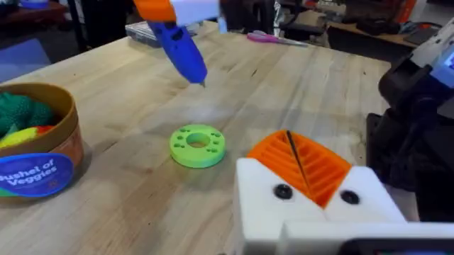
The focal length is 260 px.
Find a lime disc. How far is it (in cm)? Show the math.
Position in the image: (197, 141)
Edge pixels: (169, 146), (224, 146)
Size in the image = 224 - 169 = 55 px
Actual size ≈ 8.4 cm
Distance from the camera = focal length · actual size / size in the image = 260 · 8.4 / 55 = 39.7 cm
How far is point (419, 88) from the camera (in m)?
0.34
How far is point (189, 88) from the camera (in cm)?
57.6
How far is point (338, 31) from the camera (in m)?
1.87
